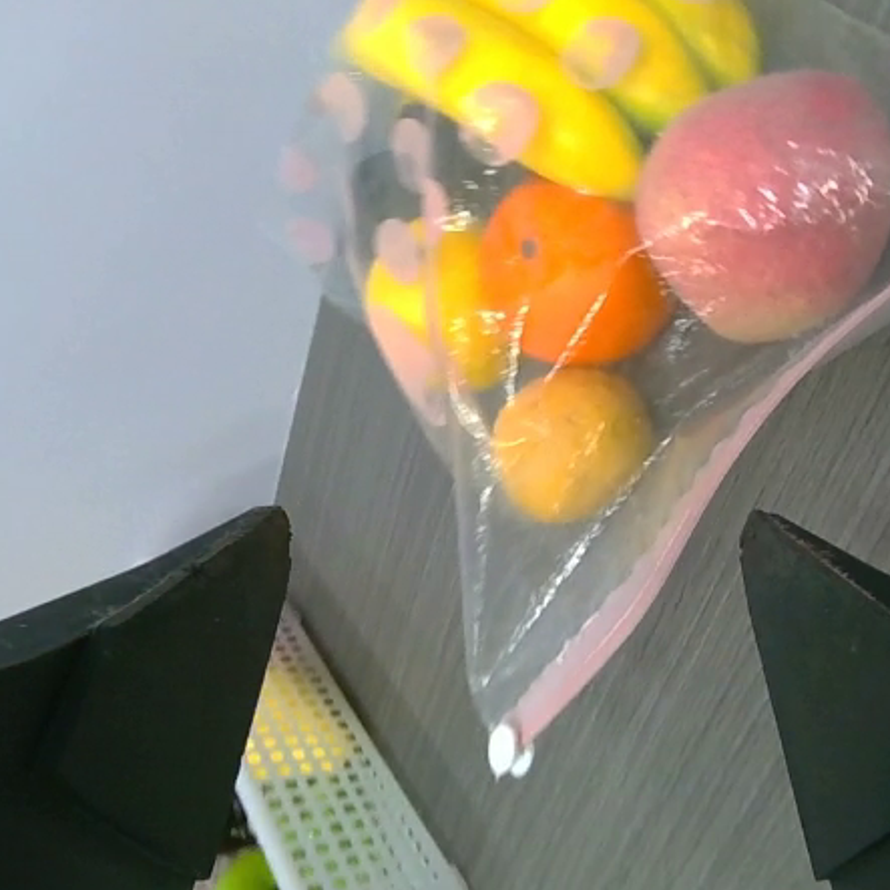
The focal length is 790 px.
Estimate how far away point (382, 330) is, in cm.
33.5
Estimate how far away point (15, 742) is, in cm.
7.2
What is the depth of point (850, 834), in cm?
10.2
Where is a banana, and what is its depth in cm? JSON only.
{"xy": [426, 41], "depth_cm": 26.1}
